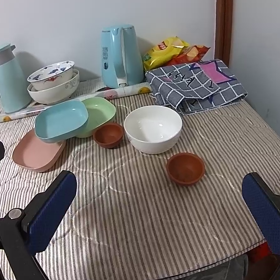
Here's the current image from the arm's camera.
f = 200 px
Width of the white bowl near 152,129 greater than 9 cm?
yes
